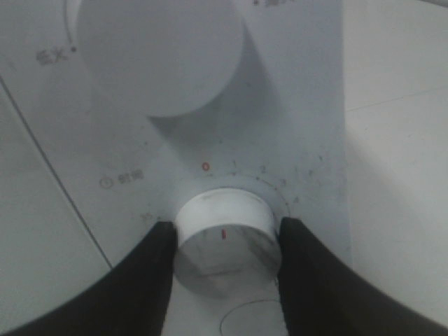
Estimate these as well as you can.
Gripper needs to face the round button near x=161, y=57. What's the shift across and up/down, in centimetres? Format: JSON Count right and down as positive. -> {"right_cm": -1.5, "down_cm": -6.4}
Estimate depth: the round button near x=161, y=57. Answer in centimetres. Format: JSON -> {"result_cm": 8.1}
